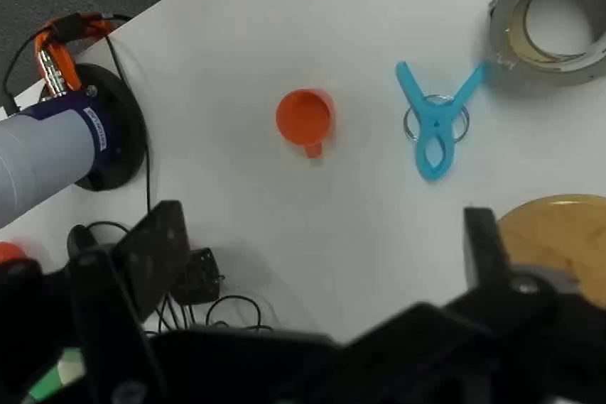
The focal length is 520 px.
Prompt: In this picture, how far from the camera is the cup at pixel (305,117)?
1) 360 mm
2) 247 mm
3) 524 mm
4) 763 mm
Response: 3

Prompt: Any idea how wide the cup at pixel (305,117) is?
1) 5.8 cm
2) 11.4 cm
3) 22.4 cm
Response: 1

